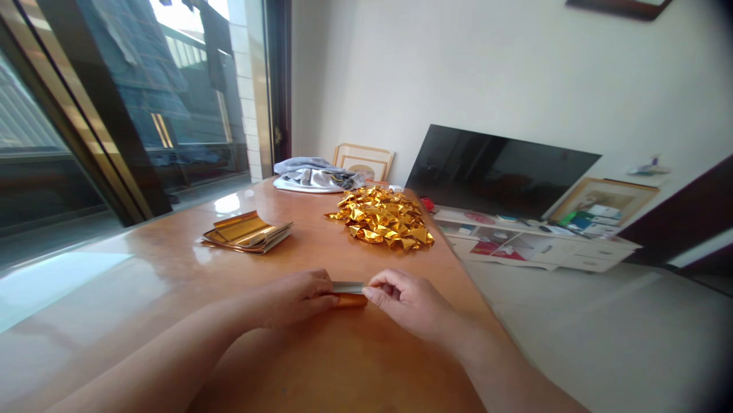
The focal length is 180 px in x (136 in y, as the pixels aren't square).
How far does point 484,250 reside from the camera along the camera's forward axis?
1722mm

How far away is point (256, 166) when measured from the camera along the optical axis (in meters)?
1.428

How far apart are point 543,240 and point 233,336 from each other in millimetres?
2153

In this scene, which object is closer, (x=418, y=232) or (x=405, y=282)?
(x=405, y=282)

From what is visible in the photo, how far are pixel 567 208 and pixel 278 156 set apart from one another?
2600mm

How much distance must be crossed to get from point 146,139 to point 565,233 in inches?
179.47

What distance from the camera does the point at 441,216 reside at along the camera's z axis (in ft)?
4.773

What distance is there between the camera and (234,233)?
424 millimetres

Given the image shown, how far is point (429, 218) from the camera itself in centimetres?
75.5

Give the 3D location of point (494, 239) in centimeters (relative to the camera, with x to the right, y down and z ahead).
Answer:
(125.3, 37.0, 181.3)

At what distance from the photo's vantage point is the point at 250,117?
1.191 meters

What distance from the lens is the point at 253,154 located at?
1359 mm

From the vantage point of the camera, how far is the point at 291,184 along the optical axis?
33.32 inches

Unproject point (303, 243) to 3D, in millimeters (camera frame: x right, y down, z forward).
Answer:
(-163, 105, 457)

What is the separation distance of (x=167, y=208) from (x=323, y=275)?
0.807m

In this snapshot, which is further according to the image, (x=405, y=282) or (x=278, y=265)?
(x=278, y=265)

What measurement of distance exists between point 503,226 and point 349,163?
1472mm

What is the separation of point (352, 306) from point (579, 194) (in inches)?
99.26

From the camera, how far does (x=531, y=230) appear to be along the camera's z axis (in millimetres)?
1500

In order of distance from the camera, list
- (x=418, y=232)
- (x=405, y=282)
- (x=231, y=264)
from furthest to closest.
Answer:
(x=418, y=232), (x=231, y=264), (x=405, y=282)

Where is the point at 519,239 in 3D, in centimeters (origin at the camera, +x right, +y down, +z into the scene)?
(134.2, 32.3, 162.7)

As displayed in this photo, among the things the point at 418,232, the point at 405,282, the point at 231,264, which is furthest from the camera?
the point at 418,232
